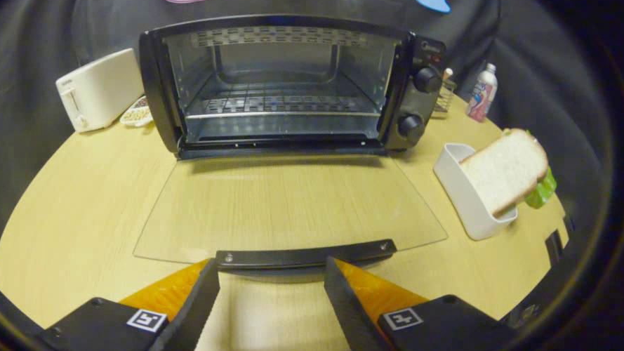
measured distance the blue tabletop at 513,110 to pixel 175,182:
blue tabletop not visible
can see the white rectangular holder:
1
estimated depth of pixel 111,219:
0.200 m
pale wood-grain tabletop (x, y):
83,206
